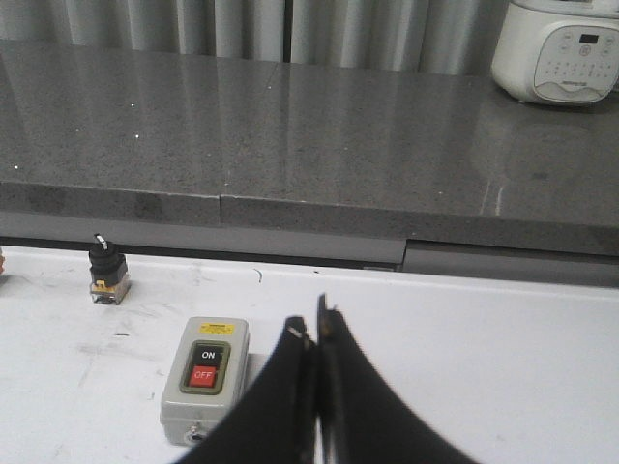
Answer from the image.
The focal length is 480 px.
The surface at (222,258) and the surface at (118,26) differ in depth, and the closer of them is the surface at (222,258).
The surface at (528,363) and the surface at (565,129) differ in depth, and the closer of them is the surface at (528,363).
The surface at (589,60) and the surface at (374,394) differ in depth, and the closer of them is the surface at (374,394).
The actual distance between the surface at (222,258) and the surface at (589,60) is close to 69.6 cm.
